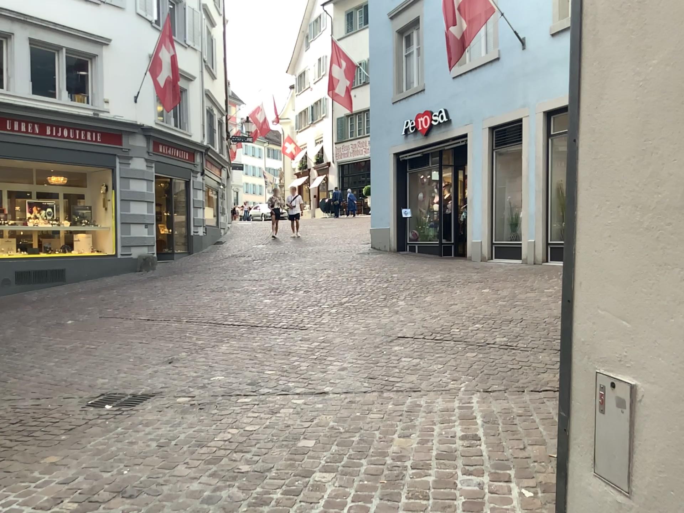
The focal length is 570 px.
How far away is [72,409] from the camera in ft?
13.7

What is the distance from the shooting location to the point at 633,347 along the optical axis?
1.47 metres

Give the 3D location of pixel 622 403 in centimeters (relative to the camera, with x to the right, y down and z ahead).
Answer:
(76, 39, 150)

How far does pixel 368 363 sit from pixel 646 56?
382 centimetres

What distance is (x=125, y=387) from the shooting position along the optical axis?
477 centimetres

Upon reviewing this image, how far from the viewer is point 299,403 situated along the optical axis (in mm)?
3967

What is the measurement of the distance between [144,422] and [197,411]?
365 millimetres

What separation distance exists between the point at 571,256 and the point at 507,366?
9.76ft

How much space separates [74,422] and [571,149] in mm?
3556

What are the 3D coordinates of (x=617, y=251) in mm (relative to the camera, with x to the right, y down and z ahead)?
(759, -15, 1532)

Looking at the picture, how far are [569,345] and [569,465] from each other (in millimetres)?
360

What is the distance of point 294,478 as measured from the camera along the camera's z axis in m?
2.70

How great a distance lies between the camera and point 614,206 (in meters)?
1.54

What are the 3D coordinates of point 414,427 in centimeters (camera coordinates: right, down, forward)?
(45, 99, 330)

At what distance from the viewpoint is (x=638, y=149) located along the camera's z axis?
146 cm

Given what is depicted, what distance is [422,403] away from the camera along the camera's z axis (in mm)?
3734

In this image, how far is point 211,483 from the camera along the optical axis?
2.68m

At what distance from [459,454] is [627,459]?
1.48 meters
